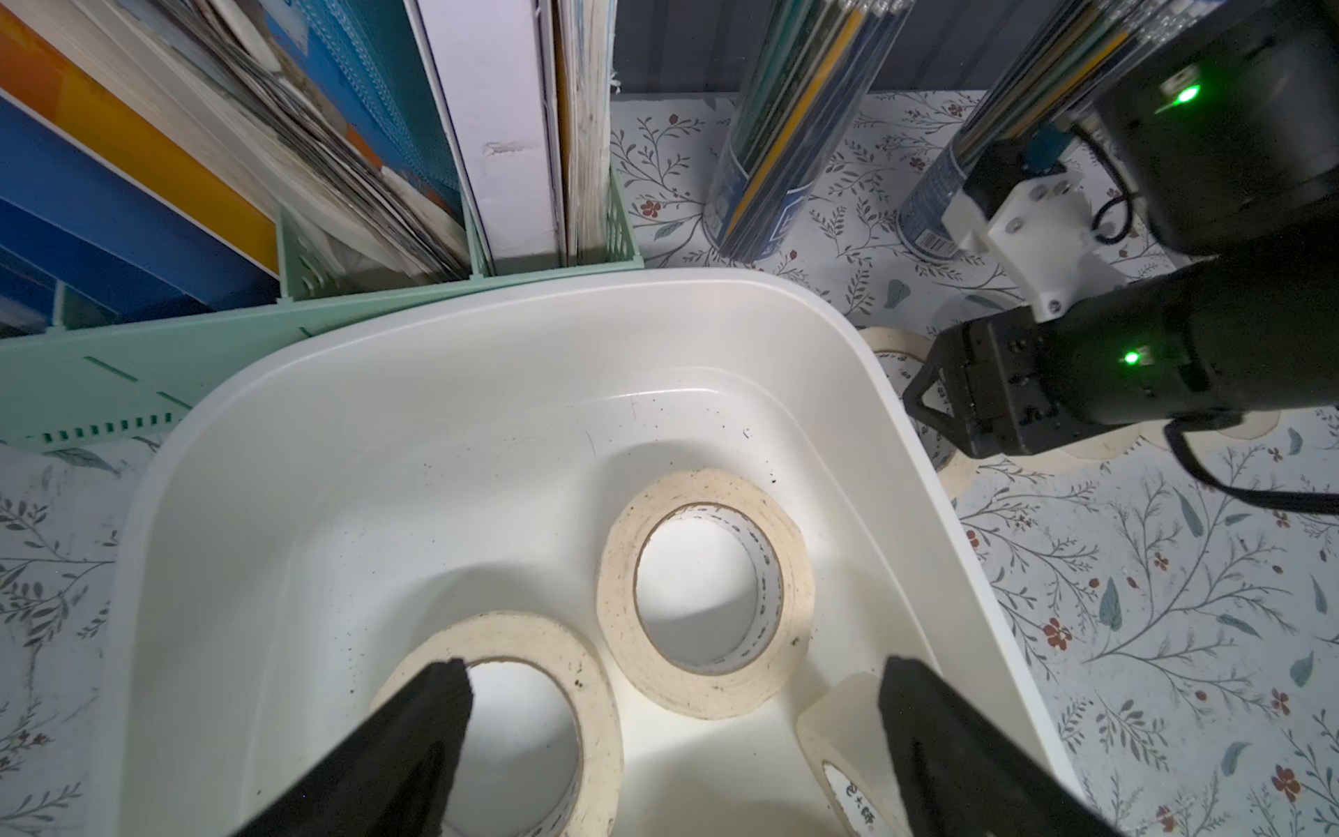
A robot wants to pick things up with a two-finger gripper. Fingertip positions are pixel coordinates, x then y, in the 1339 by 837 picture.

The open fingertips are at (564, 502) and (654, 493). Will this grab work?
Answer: No

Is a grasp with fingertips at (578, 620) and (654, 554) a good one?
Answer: No

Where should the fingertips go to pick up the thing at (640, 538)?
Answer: [[711, 605], [831, 610]]

